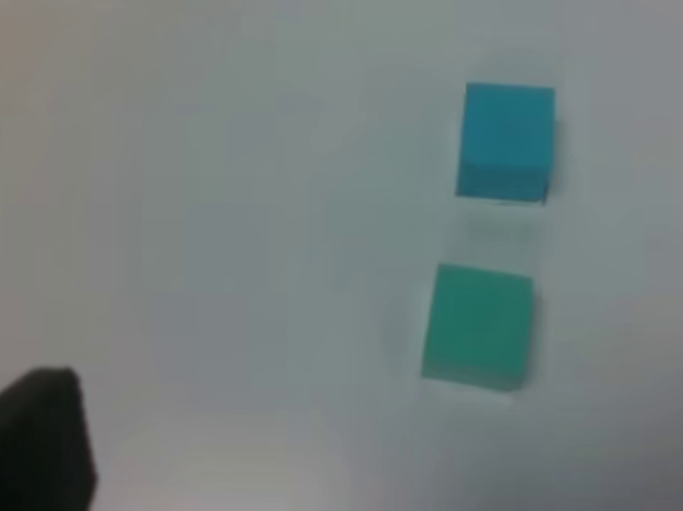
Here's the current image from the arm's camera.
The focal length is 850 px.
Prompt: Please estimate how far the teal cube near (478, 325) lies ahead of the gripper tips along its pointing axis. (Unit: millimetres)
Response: That'd be 178 millimetres.

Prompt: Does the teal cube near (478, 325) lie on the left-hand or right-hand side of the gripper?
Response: Right, that's it.

